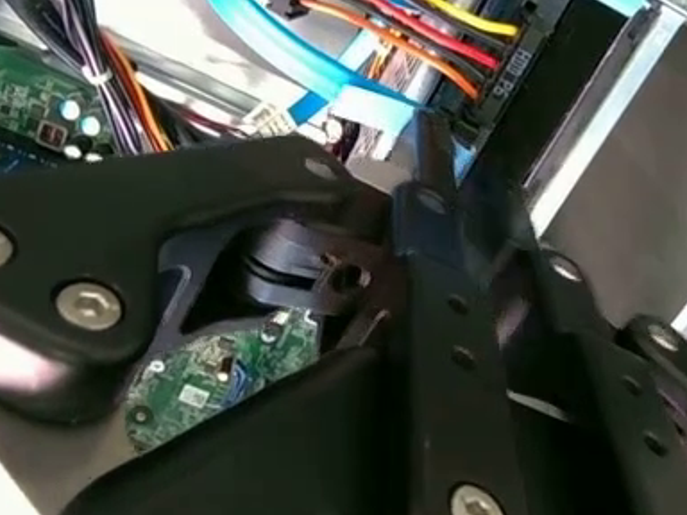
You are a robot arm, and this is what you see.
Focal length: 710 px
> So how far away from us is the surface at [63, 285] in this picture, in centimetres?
approximately 7.3 centimetres
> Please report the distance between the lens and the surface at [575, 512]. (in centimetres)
approximately 7.9 centimetres
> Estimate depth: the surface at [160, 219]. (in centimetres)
approximately 8.7 centimetres
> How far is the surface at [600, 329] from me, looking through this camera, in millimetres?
approximately 109 millimetres
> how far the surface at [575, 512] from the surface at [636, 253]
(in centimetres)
approximately 16.7 centimetres
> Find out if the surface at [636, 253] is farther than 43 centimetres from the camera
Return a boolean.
false
